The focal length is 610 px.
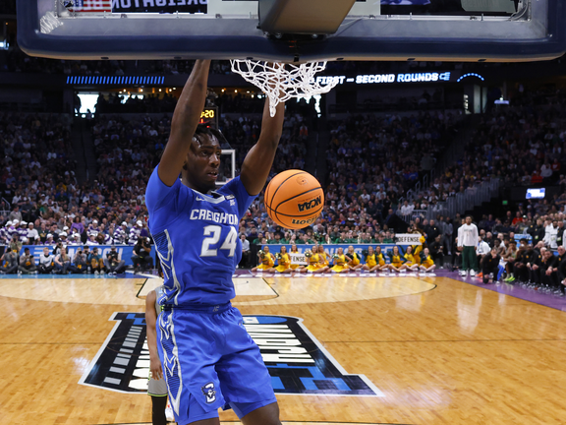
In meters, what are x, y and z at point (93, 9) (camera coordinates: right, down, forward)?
(-0.85, -0.91, 2.76)

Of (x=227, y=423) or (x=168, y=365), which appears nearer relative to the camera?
(x=168, y=365)

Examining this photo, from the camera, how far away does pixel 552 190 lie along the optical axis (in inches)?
821

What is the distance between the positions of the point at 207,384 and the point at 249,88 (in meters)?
28.9

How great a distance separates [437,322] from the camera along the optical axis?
931 cm

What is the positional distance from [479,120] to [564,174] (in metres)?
5.83

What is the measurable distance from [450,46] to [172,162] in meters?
1.38

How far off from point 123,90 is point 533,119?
1979 centimetres

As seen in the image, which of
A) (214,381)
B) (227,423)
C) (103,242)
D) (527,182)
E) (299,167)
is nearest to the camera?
(214,381)

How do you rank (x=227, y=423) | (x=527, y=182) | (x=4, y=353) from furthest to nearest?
(x=527, y=182)
(x=4, y=353)
(x=227, y=423)

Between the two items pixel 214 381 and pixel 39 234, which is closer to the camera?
pixel 214 381

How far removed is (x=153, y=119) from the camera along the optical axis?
2810 cm

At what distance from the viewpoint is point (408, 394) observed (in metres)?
5.58

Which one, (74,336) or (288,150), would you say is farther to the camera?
(288,150)

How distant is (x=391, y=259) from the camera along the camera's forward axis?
17427mm

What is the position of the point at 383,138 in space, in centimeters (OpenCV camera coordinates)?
(450, -331, 2695)

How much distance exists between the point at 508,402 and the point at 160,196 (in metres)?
4.09

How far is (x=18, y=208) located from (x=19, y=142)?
620 cm

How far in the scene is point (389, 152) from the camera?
86.5 feet

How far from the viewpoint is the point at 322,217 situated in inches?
847

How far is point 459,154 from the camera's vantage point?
84.6 ft

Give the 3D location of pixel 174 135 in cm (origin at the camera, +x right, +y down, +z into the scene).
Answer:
(-46, -33, 261)

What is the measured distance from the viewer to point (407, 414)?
16.5 ft
